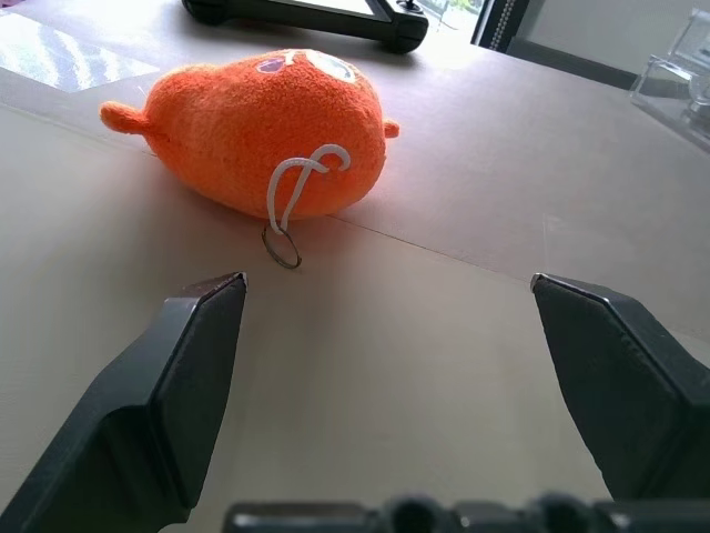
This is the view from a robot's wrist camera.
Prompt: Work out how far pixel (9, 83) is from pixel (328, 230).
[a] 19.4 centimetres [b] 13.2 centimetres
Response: [a]

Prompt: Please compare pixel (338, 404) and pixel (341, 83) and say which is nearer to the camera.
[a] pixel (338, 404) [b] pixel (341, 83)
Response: [a]

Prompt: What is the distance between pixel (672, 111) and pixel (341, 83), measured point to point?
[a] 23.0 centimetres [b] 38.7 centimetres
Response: [b]

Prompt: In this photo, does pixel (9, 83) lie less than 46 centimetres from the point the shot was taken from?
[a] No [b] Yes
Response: [b]

